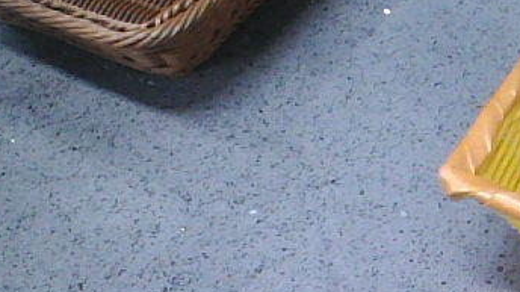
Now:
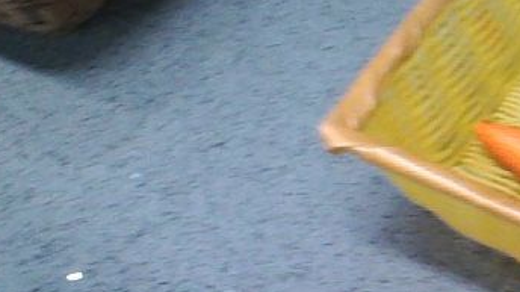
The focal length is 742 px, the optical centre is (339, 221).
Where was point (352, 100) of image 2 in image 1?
[470, 143]
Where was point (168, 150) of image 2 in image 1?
[284, 187]
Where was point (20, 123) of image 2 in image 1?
[145, 161]
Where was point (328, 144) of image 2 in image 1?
[447, 189]
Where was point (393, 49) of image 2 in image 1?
[510, 89]
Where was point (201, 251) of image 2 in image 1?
[318, 288]
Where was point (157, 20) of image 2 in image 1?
[271, 59]
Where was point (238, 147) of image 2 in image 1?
[351, 184]
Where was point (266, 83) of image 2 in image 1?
[377, 120]
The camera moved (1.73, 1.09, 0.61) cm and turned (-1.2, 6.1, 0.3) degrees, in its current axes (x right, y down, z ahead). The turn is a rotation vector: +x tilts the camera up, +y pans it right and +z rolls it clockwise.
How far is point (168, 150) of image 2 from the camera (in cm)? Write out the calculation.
Match in image 1: (284, 187)
Lens distortion: small
Without the rotation = (284, 187) rotated by (1.2, -6.1, -0.3) degrees = (203, 171)
Parallax in x = 203 - 168 = 35 px
Pixels from centre = 203 - 339 = -136 px
Depth = (focal length * move right - pixels from centre * move ahead) / parallax = (742 * 1.73 - (-136) * 0.61) / 35 = (1283.66 - (-82.96)) / 35 = 1366.62 / 35 = 39.0 cm
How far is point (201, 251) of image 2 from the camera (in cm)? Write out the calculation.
Match in image 1: (318, 288)
Lens distortion: small
Without the rotation = (318, 288) rotated by (1.2, -6.1, -0.3) degrees = (239, 273)
Parallax in x = 239 - 201 = 38 px
Pixels from centre = 239 - 339 = -100 px
Depth = (focal length * move right - pixels from centre * move ahead) / parallax = (742 * 1.73 - (-100) * 0.61) / 38 = (1283.66 - (-61)) / 38 = 1344.66 / 38 = 35.4 cm
